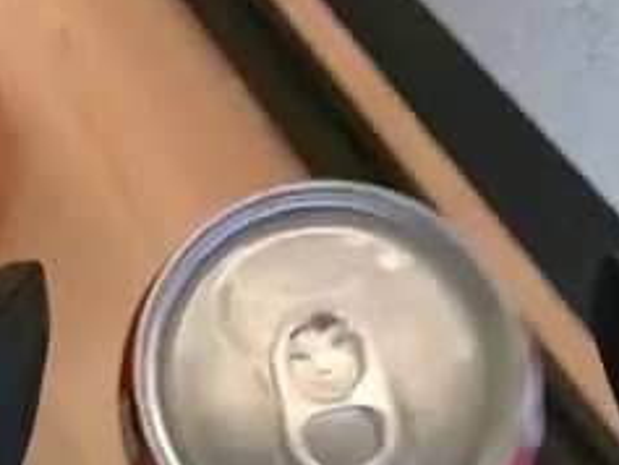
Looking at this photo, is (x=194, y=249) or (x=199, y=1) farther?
(x=199, y=1)

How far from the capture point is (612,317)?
10.8 cm

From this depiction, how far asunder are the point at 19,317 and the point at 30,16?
8.62 inches

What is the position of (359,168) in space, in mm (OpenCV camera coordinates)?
(14, -20, 255)

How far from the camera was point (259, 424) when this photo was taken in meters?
0.120

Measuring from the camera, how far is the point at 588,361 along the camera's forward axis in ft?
0.752

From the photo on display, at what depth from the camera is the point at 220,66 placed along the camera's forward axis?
11.02 inches

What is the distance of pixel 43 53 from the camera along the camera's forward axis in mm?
284

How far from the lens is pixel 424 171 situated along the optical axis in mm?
251

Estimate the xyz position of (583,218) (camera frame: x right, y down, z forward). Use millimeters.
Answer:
(226, -13, 723)

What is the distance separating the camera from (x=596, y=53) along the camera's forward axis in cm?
121.3

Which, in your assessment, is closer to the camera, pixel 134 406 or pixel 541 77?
pixel 134 406

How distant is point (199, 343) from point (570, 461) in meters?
0.135

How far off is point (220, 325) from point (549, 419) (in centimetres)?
13.1

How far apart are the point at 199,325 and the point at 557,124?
111.6cm

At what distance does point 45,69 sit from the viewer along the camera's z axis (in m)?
0.281

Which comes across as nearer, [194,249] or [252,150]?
[194,249]

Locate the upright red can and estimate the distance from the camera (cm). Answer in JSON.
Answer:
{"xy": [333, 400], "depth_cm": 12.0}
